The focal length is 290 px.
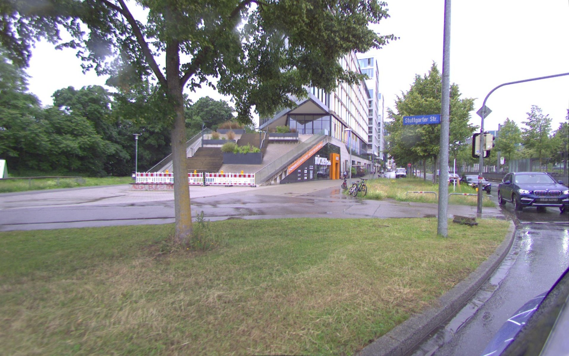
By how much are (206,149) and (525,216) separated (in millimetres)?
29699

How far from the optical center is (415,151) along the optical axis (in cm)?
2906

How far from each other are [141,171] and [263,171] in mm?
28841

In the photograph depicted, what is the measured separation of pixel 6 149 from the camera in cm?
3127

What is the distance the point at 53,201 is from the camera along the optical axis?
13097 mm

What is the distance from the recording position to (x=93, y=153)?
127 ft

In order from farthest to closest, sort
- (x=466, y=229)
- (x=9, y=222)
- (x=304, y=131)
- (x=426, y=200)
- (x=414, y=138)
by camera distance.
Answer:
(x=304, y=131)
(x=414, y=138)
(x=426, y=200)
(x=9, y=222)
(x=466, y=229)

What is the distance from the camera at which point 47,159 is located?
3396 centimetres

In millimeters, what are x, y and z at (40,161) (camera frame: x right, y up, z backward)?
(-29214, 1521, -35785)

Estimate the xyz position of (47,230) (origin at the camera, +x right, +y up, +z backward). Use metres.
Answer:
(-5.75, -1.31, -7.25)

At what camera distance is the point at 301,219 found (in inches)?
350

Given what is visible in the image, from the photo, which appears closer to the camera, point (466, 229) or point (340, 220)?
point (466, 229)

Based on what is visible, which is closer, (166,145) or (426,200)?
(426,200)

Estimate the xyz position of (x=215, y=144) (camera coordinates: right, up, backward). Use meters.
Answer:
(-7.99, 3.52, -35.95)

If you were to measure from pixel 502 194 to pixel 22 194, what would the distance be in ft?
85.2

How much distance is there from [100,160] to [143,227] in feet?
124

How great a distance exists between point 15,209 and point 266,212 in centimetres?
897

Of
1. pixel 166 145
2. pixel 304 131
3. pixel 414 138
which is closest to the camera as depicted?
pixel 414 138

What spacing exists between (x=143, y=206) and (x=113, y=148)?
32.8m

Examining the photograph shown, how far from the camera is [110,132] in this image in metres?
41.6

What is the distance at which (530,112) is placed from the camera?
110ft

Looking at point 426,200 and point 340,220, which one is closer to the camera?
point 340,220

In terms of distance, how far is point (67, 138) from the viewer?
113 ft
